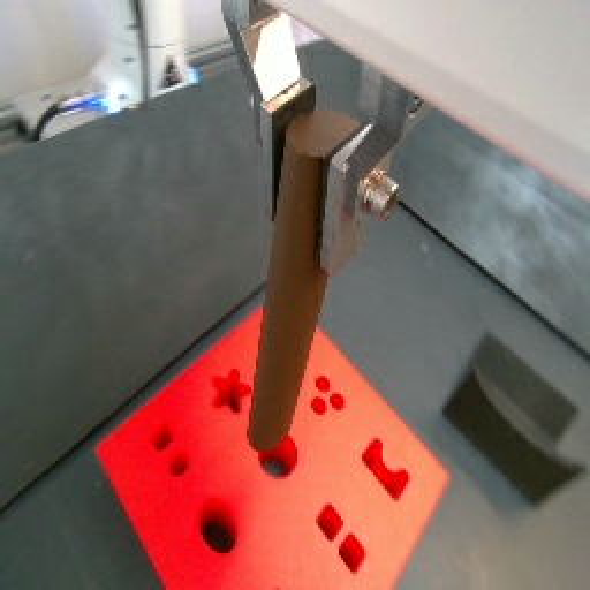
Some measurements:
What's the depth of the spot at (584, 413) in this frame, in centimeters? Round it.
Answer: Close to 46 cm.
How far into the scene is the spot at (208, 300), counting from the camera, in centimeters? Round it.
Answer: Looks like 44 cm.
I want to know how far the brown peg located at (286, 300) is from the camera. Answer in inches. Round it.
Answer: That's 6 in.
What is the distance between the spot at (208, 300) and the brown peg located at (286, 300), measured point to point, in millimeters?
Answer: 300 mm or so.
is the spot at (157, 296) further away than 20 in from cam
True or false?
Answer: False.
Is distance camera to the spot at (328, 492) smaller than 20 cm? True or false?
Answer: False.
